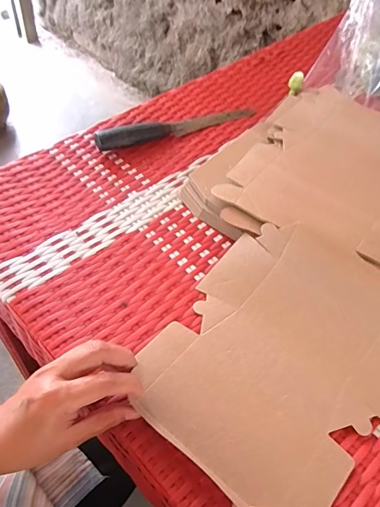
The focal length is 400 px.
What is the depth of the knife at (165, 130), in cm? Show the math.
Edges: (94, 142), (255, 114)
Real span across the line of sight ~ 23.0 cm
Span in the image = sqrt((255 - 94)**2 + (142 - 114)**2) = 163 px
Depth = focal length * real span / span in the image = 400 * 23.0 / 163 = 56.4 cm
